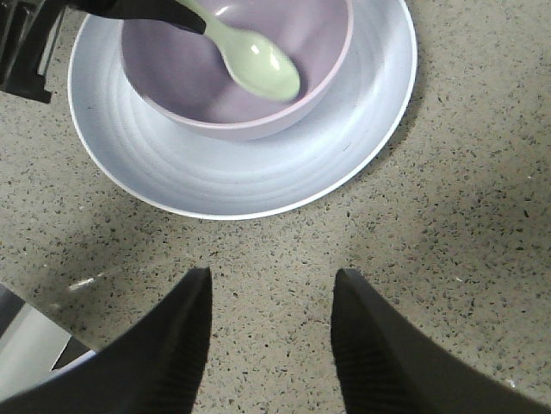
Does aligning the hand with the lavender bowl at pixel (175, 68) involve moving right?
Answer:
no
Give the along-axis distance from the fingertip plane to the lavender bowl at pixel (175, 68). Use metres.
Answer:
Close to 0.182 metres.
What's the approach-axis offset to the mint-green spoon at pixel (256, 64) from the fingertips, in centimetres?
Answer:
Around 18.3 centimetres forward.
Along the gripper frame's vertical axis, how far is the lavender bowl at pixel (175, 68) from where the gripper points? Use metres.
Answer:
It's 0.047 metres up in the gripper's frame.
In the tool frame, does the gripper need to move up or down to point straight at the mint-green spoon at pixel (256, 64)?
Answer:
The gripper should go up.
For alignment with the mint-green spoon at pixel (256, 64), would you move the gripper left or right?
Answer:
It's left for the mint-green spoon at pixel (256, 64).
